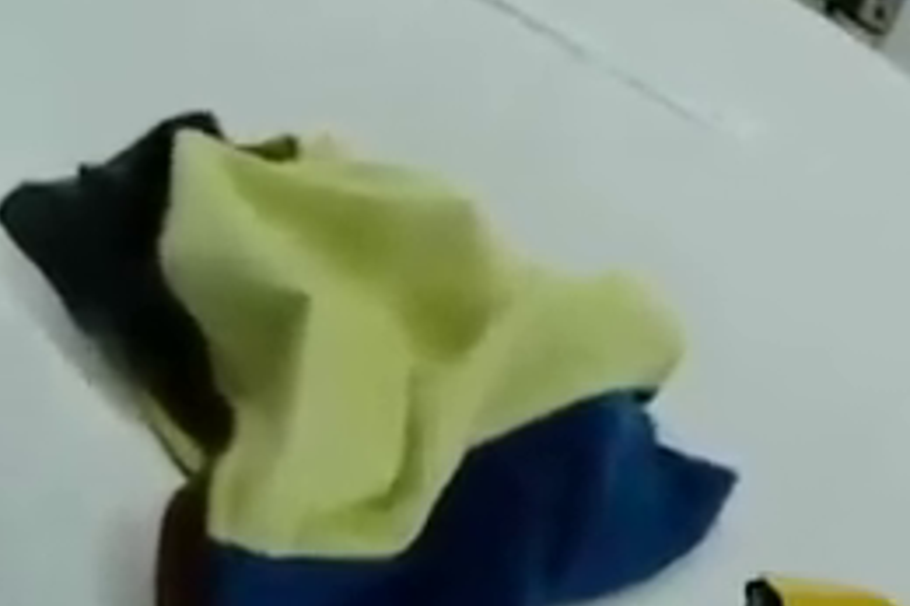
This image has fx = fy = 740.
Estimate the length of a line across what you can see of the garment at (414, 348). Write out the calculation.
Actual size ≈ 18.9 cm
Edges: (168, 446), (604, 273)
Size in pixels = √((604 − 168)² + (446 − 273)²) = 469 px
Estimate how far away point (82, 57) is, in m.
0.448
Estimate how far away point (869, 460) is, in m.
0.322
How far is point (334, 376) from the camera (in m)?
0.232
